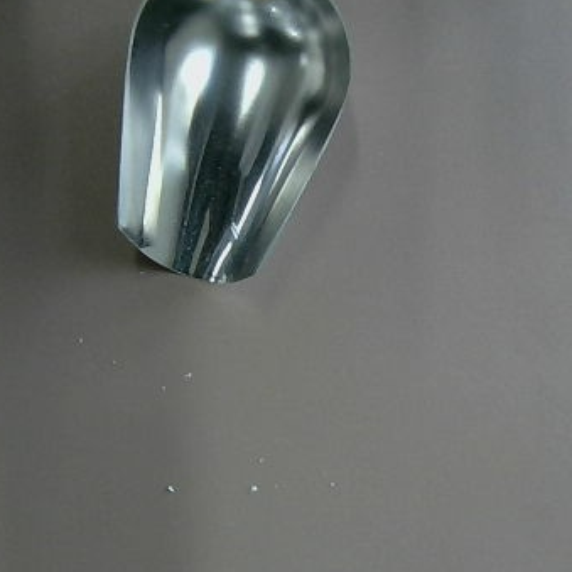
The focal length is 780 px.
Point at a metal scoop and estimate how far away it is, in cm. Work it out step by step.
Position in the image: (233, 112)
Opposite edges: (126, 82), (345, 97)
Size in the image = √((345 − 126)² + (97 − 82)²) = 220 px
Real size ≈ 9.6 cm
Depth = focal length × real size ÷ size in the image = 780 × 9.6 ÷ 220 = 34.0 cm
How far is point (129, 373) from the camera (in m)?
0.38
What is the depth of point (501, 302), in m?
0.39
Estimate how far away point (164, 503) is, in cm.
37.8
